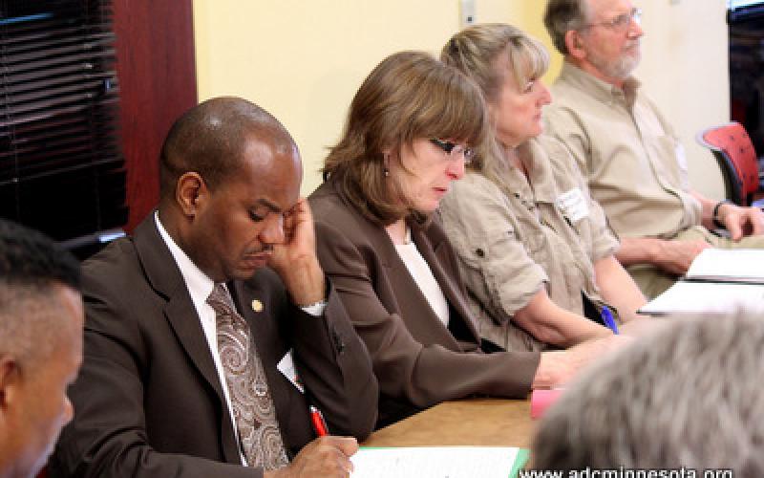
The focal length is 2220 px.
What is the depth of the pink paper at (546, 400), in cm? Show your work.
Edge pixels: (560, 388), (532, 418)
True size ≈ 8.5 cm
Size in the image = √((560 - 532)² + (418 - 388)²) = 41 px
Depth = focal length × true size / size in the image = 2220 × 8.5 / 41 = 460.2 cm
